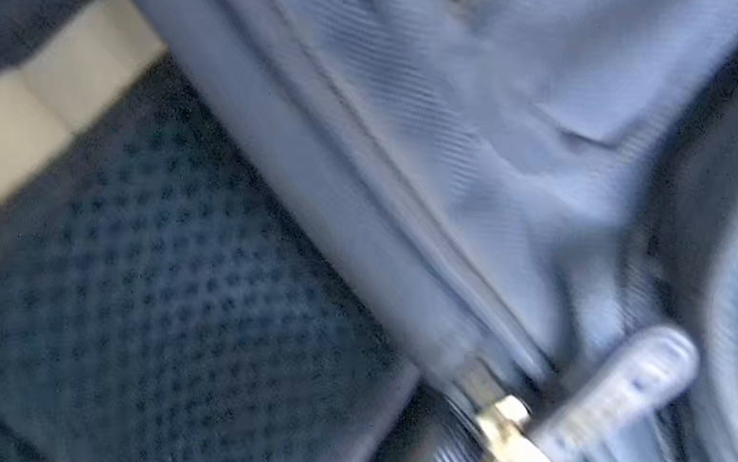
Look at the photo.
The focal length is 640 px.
From the camera's viewpoint, the farther of the spot at pixel <282, 97> and the spot at pixel <319, 458> is the spot at pixel <319, 458>.
The picture puts the zip slider at pixel <508, 418> at a depth of 11.0 centimeters.
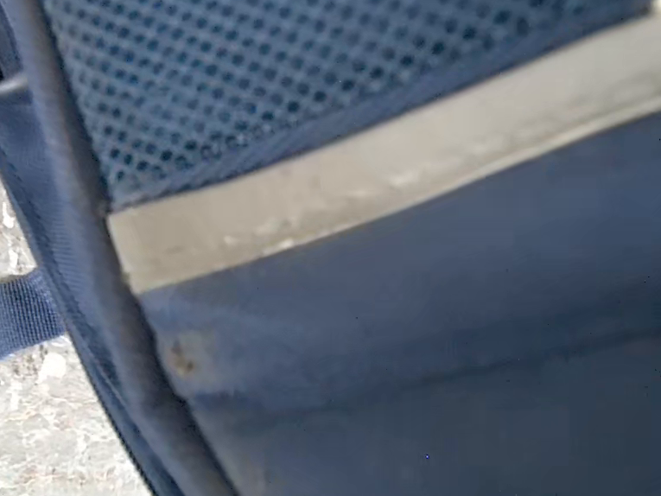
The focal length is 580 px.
The picture puts the spot at pixel <31, 448> at a depth of 19.4 centimeters.
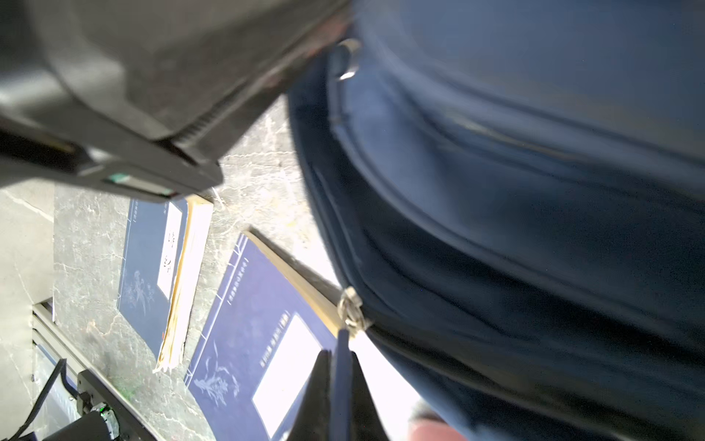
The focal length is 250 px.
The picture puts the spot at pixel <266, 341> at a depth of 21.0 centimeters.
